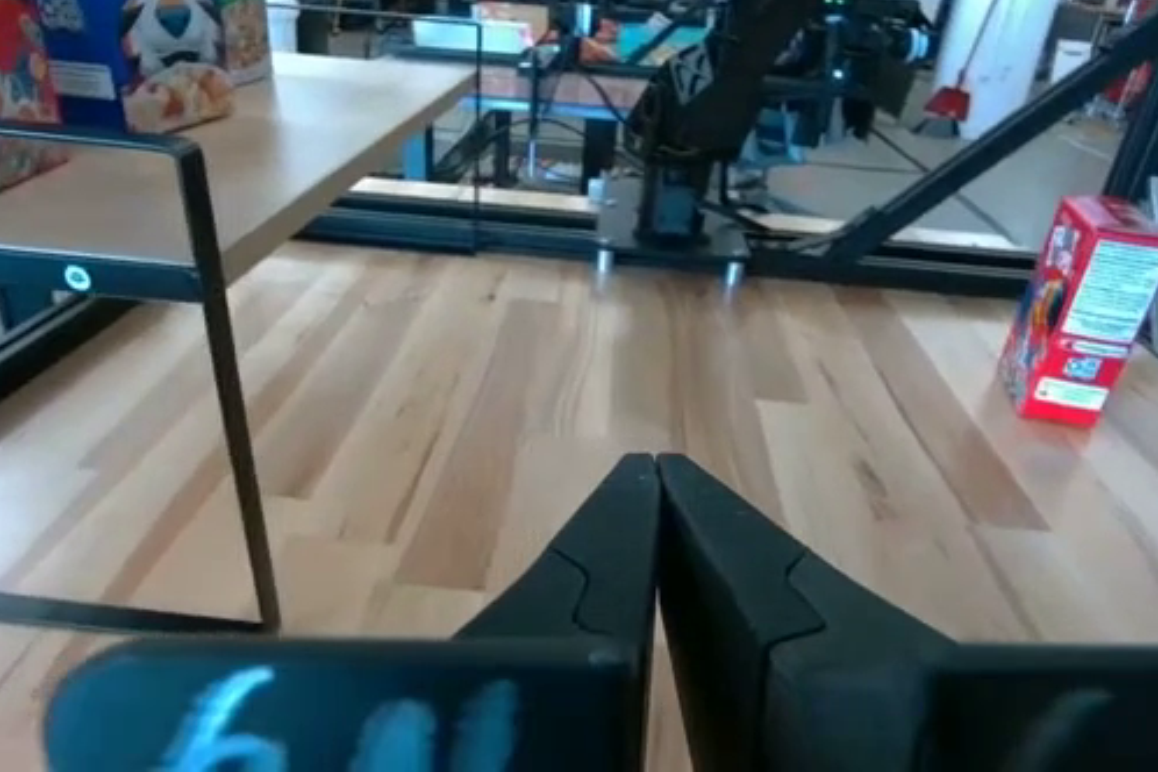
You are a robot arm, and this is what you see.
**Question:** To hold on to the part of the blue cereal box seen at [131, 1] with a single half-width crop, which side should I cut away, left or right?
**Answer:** Right.

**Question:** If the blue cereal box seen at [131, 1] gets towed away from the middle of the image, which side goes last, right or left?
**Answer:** Right.

